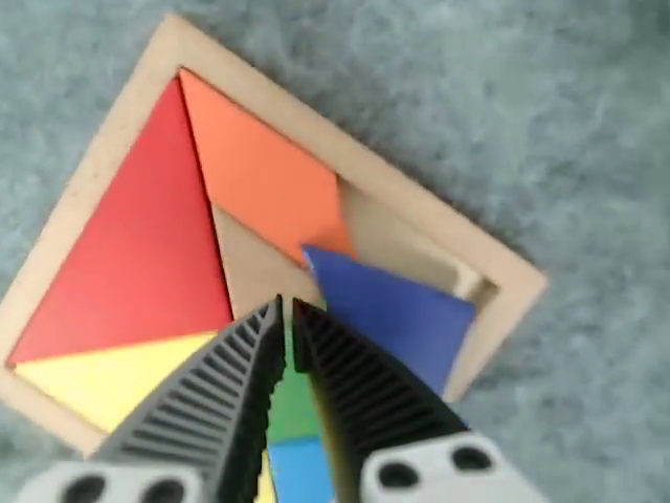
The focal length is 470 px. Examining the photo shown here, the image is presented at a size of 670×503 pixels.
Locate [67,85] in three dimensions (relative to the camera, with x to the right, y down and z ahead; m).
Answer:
(-0.076, -0.048, 0.136)

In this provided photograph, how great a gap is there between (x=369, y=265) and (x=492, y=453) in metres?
0.061

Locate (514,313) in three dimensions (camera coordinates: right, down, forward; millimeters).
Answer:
(49, 16, 129)

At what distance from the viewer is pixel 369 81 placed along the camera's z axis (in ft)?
0.430

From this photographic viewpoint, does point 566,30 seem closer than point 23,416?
Yes

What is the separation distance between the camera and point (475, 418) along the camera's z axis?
14.1cm

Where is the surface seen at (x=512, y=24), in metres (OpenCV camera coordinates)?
(0.048, -0.061, 0.127)

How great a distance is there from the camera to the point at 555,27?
126mm

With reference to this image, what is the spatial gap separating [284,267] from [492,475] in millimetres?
76

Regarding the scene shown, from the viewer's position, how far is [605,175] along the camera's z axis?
0.130 m

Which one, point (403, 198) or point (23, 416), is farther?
point (23, 416)

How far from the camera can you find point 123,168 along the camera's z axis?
0.426 feet

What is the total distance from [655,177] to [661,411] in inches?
2.66

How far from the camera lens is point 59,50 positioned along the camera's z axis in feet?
0.442

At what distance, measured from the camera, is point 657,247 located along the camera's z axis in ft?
0.433

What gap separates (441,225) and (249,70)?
0.066 m

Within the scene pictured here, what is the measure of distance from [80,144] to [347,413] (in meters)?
0.110

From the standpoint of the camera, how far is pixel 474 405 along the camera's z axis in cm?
14.1

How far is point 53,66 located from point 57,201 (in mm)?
39

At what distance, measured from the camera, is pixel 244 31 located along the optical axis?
0.131 m
